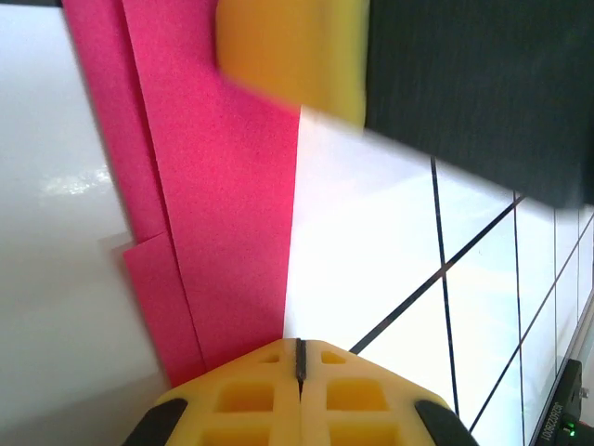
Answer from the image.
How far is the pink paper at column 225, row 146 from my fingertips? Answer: 5.6 centimeters
